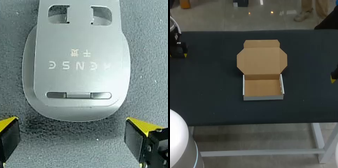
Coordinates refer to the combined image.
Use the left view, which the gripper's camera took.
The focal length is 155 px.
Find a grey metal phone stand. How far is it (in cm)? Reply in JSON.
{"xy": [73, 65], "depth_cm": 9.8}
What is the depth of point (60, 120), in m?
0.11
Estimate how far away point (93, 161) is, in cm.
11.2
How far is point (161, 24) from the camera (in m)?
0.12
